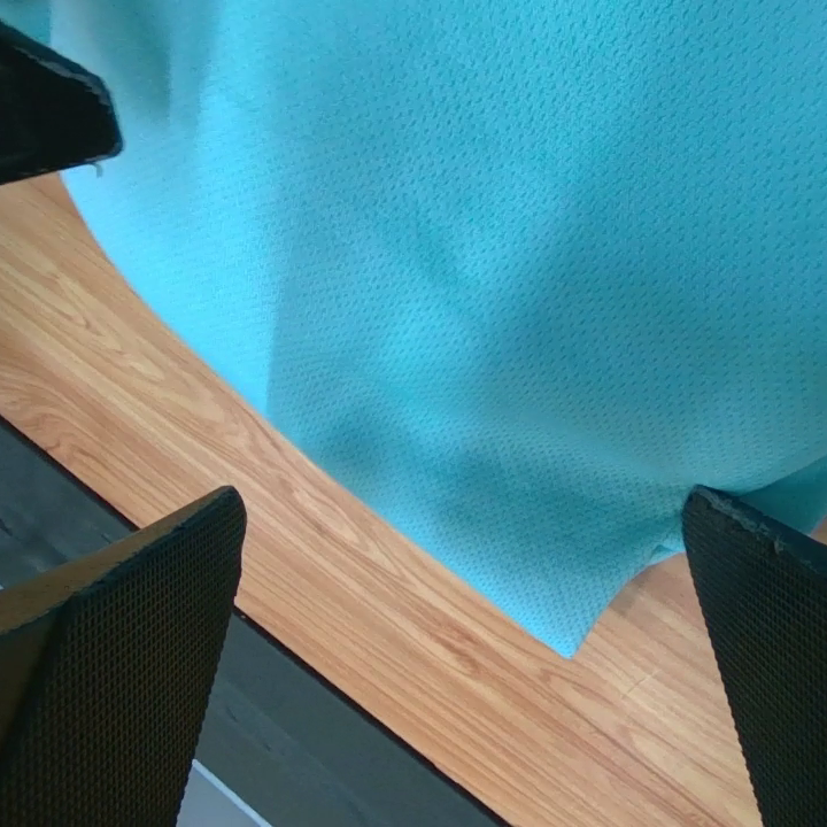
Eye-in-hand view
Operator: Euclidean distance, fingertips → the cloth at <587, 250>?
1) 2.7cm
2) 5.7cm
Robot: 2
